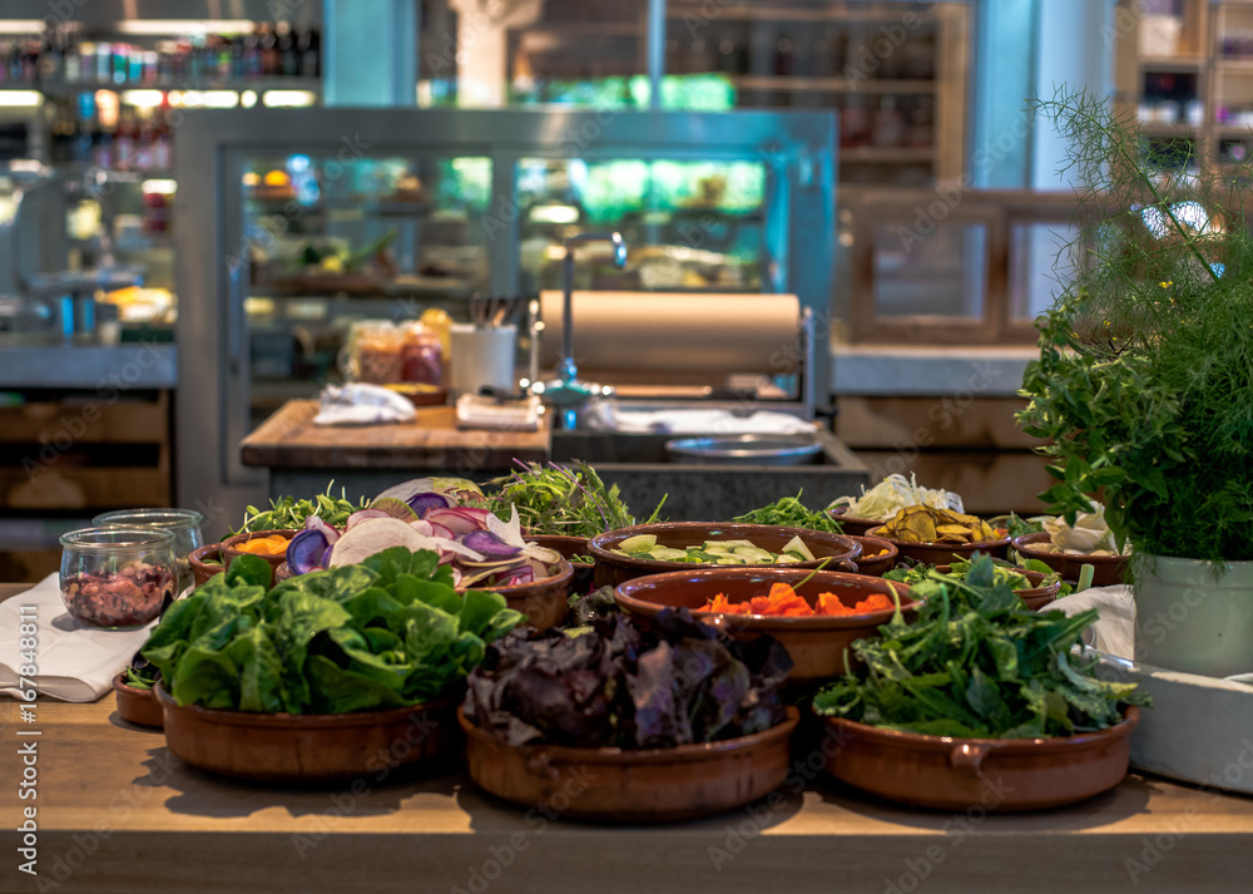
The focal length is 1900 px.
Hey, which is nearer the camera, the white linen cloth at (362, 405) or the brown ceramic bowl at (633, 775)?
brown ceramic bowl

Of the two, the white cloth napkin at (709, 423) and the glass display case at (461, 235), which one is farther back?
glass display case

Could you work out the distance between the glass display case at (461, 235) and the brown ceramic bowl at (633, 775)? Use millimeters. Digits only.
3249

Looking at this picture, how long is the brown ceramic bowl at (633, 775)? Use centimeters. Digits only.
27.7

